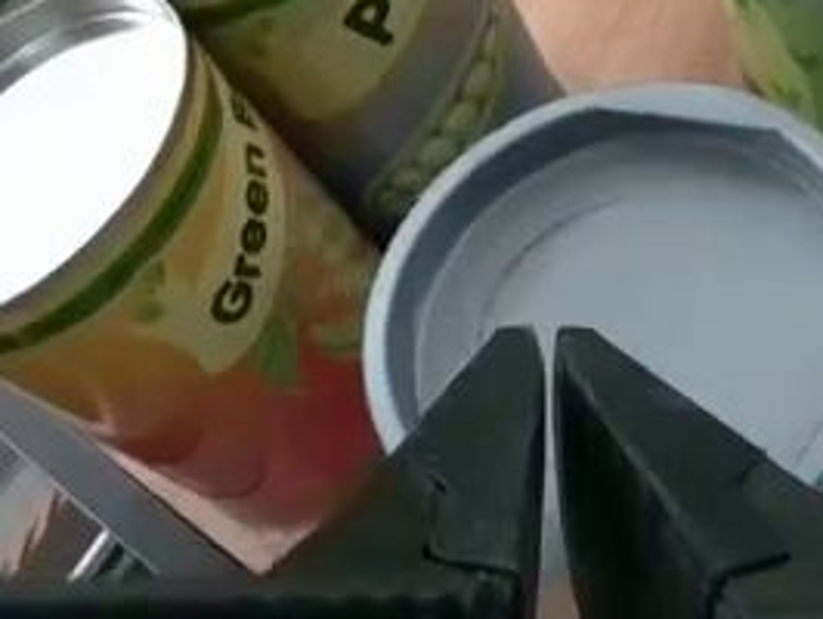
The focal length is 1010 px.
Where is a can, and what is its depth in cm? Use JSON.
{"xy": [91, 230], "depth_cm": 14.1}
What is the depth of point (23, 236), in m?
0.147
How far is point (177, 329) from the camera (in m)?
0.157
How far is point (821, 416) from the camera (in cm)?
10.6
